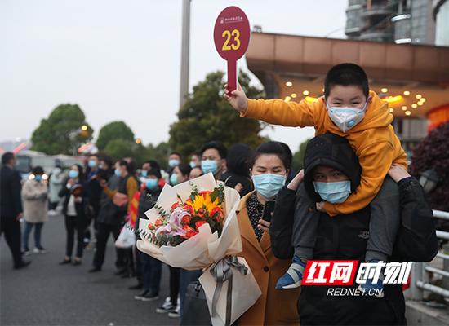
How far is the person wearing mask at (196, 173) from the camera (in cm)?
564.5
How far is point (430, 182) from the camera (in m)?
5.559
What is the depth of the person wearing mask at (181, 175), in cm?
624.6
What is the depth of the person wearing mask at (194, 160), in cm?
756.6
